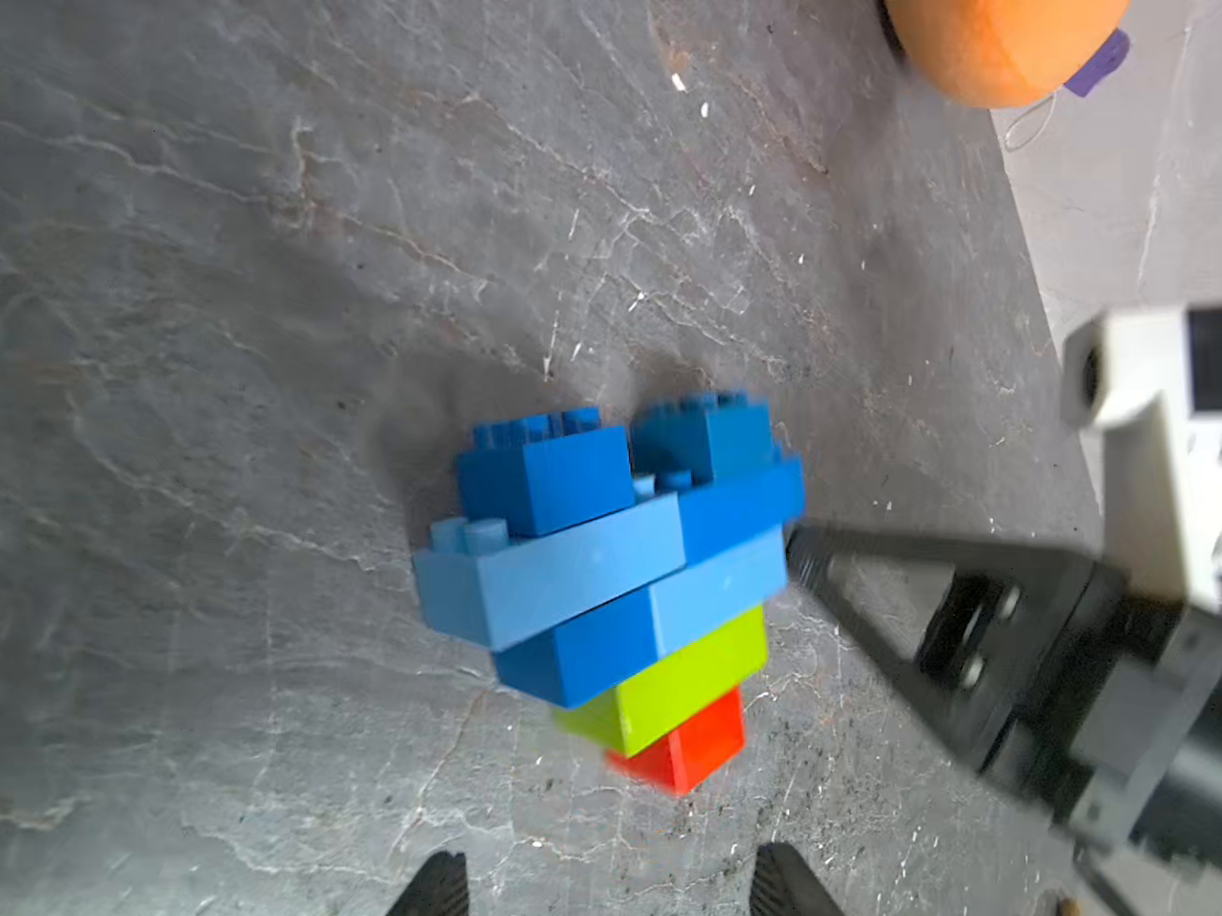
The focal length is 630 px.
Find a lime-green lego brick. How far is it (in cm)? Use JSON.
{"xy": [640, 710], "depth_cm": 16.7}
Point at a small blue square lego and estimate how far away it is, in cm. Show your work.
Pixel: (547, 469)
Edge pixels: (460, 490), (628, 458)
Size in the image = √((628 − 460)² + (490 − 458)²) = 171 px
Actual size ≈ 4.2 cm
Depth = focal length × actual size / size in the image = 630 × 4.2 / 171 = 15.5 cm
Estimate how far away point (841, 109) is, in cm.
28.8
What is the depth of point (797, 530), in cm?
21.2
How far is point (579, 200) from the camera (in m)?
0.184
